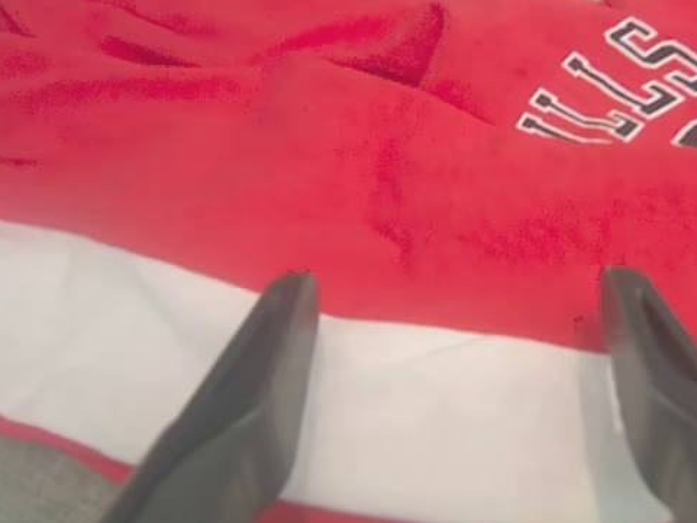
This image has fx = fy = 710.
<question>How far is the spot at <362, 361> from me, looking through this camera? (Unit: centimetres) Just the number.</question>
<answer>11.3</answer>
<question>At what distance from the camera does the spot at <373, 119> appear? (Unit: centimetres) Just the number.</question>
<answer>13.7</answer>
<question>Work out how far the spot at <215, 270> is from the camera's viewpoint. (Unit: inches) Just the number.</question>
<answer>5.1</answer>
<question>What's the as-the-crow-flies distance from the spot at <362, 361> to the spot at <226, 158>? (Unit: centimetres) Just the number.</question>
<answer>5.4</answer>
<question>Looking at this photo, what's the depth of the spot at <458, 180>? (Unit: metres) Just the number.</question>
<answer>0.123</answer>
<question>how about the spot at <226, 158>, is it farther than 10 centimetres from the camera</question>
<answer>Yes.</answer>
